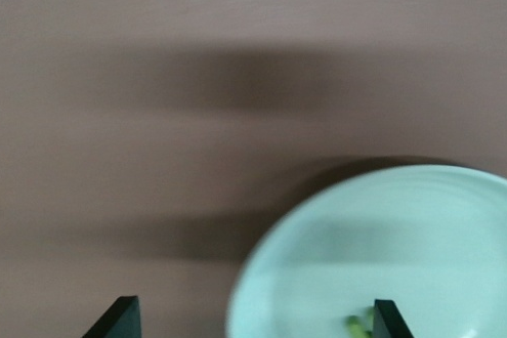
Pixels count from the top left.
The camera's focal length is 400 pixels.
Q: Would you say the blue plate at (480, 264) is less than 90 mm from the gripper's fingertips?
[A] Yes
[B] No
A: [B]
